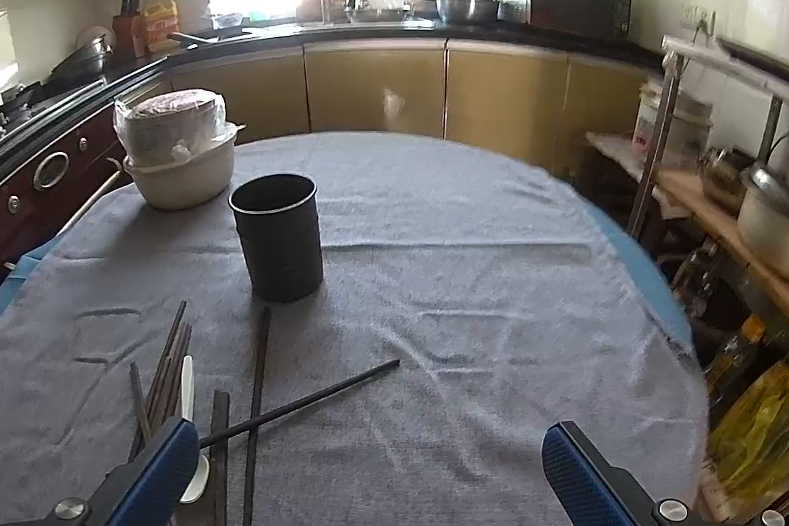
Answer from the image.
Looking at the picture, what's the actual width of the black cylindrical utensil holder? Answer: 7 cm
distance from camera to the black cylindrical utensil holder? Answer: 36 cm
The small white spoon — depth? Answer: 32 cm
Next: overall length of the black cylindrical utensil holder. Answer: 13 cm
